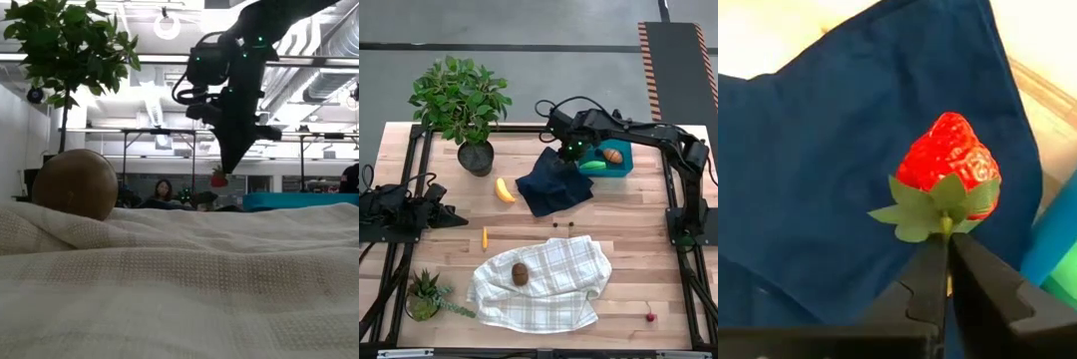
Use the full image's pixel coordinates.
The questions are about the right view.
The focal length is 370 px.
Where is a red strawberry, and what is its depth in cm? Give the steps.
Position in the image: (946, 161)
Edge pixels: (895, 235), (984, 146)
Apparent span = √((984 - 895)² + (235 - 146)²) = 126 px
True span ≈ 3.9 cm
Depth = focal length · true span / apparent span = 370 · 3.9 / 126 = 11.5 cm
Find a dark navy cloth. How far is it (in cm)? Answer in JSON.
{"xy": [807, 161], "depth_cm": 18.3}
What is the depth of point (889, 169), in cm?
19.3
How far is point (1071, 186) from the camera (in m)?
0.19
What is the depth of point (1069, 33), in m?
0.19
